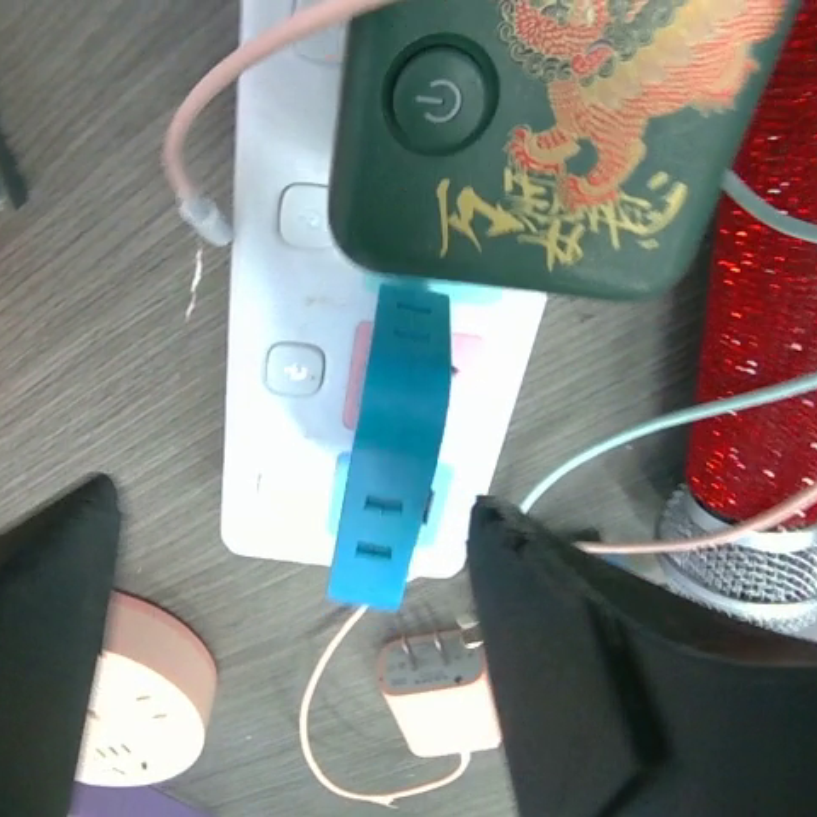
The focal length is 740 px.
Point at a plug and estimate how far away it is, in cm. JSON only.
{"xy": [434, 681], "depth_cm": 28.0}
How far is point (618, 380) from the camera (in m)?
0.224
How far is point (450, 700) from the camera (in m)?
0.279
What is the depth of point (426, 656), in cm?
29.0
